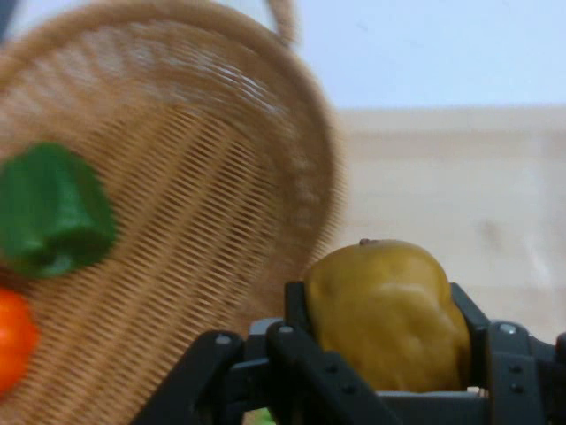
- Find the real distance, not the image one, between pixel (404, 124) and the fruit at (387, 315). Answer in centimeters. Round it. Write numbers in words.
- Thirty centimetres
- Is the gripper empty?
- No, it is not.
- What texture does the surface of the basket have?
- The basket has a woven, wicker-like texture.
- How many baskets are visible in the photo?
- There is one basket visible.
